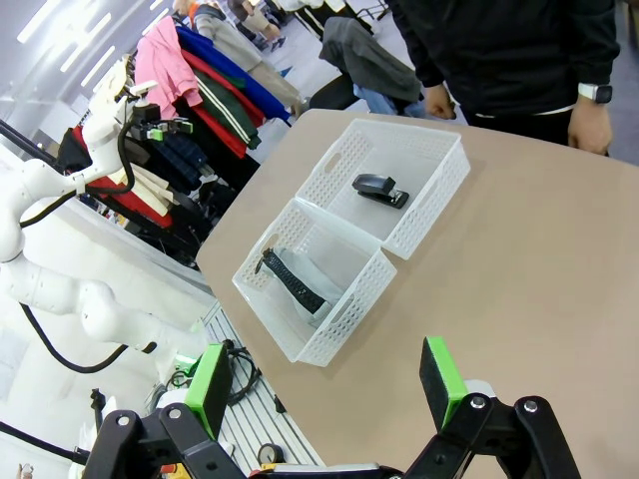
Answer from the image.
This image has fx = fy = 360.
Which is at a greater distance from the camera, point x=91, y=60 or point x=159, y=281? Answer: point x=91, y=60
Camera-to-point x=49, y=24 range? Answer: 2.74 m
Work out whether point x=115, y=418 or point x=211, y=80 is the more distant one. Answer: point x=211, y=80
How much more distant than point x=275, y=460 is point x=32, y=110? Answer: 2.39 m
